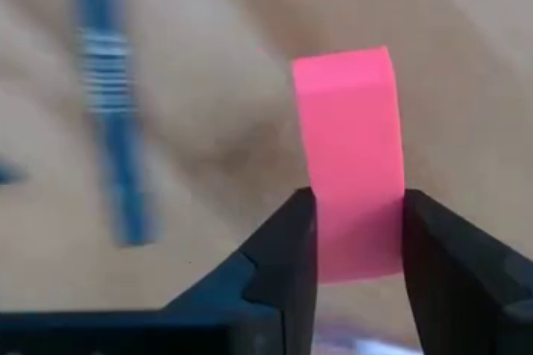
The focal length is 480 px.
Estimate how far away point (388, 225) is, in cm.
10.2
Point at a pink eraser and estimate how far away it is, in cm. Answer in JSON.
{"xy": [351, 157], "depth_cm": 9.7}
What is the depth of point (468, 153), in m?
0.136
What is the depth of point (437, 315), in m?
0.081
